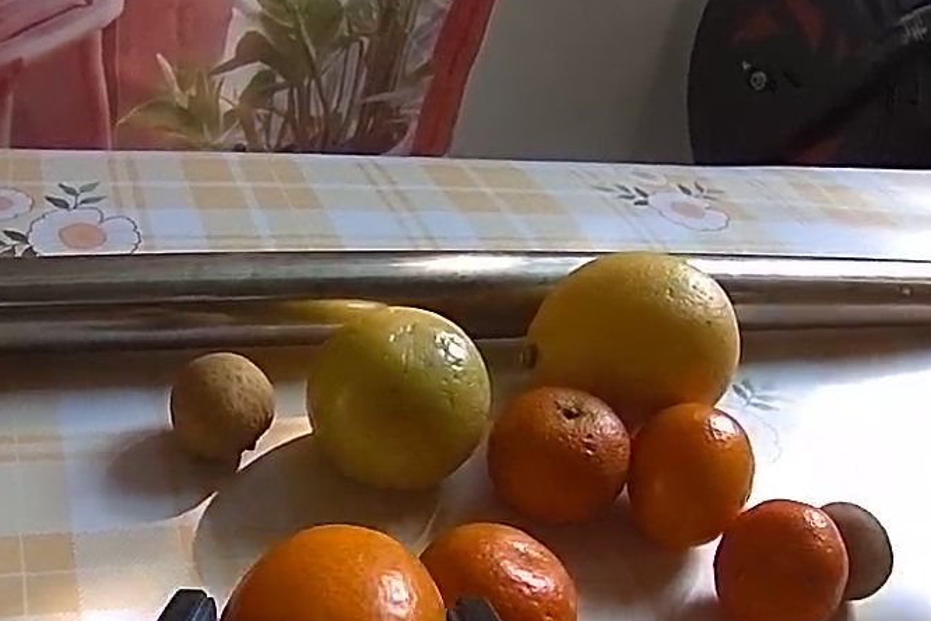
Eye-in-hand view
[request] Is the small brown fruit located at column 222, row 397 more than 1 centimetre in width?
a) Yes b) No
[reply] a
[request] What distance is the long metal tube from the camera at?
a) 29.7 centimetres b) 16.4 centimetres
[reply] a
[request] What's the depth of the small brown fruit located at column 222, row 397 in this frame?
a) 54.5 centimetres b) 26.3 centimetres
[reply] b
